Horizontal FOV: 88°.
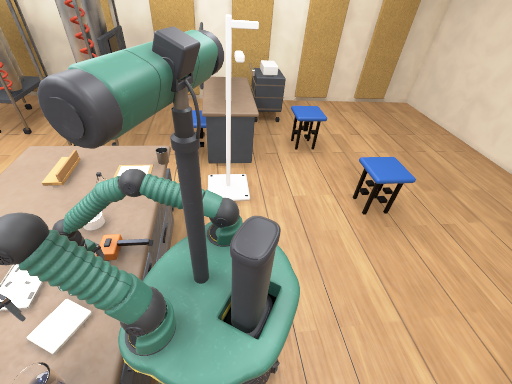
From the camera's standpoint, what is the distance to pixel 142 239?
4.038 ft

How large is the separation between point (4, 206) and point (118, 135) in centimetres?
155.9

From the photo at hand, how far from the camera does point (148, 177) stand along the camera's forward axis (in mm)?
846

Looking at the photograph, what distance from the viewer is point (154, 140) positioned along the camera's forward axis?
3580 millimetres

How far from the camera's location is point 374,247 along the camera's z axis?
239.5cm

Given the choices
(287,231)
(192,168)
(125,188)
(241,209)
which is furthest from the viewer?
(241,209)

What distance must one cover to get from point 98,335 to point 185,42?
104.1 cm

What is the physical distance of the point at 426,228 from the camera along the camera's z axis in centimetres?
263.1

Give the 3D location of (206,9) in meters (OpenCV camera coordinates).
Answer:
(-0.752, -2.773, 4.001)

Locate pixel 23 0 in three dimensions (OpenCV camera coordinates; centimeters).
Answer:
(-323.7, -266.7, 366.6)

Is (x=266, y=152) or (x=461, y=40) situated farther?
(x=461, y=40)

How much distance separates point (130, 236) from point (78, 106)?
114.0 cm

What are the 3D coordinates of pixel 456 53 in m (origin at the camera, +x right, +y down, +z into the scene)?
(3.267, -2.257, 4.290)

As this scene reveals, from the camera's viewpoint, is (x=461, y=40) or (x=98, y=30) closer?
(x=98, y=30)

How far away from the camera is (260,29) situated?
4.197 metres

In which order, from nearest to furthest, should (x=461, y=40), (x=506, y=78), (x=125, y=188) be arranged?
(x=125, y=188) → (x=506, y=78) → (x=461, y=40)

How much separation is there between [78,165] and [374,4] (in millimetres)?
4888

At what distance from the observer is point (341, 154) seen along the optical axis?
11.933 feet

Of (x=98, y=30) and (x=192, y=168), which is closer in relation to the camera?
(x=192, y=168)

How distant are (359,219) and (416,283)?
748mm

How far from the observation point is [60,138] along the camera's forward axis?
11.334 feet

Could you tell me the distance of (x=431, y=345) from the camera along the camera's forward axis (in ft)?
5.812

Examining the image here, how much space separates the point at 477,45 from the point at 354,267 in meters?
4.149
